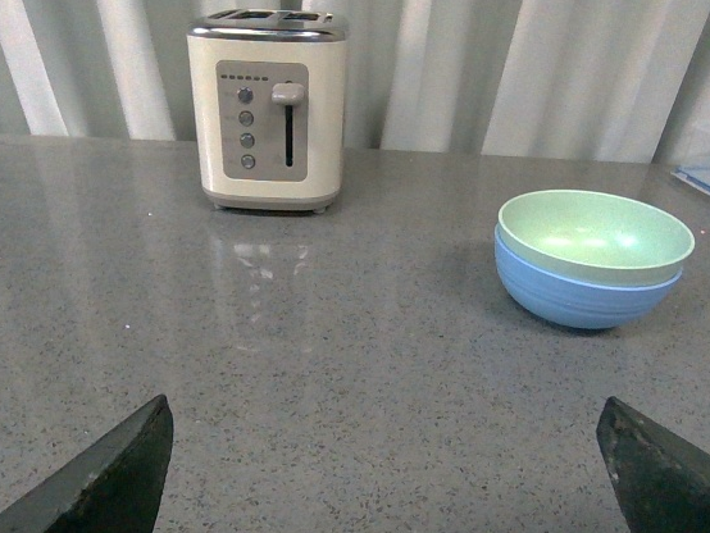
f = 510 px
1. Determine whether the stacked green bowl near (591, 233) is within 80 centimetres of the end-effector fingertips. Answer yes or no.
Yes
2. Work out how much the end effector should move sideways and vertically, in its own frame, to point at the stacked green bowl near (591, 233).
Right 21.6 centimetres and down 9.6 centimetres
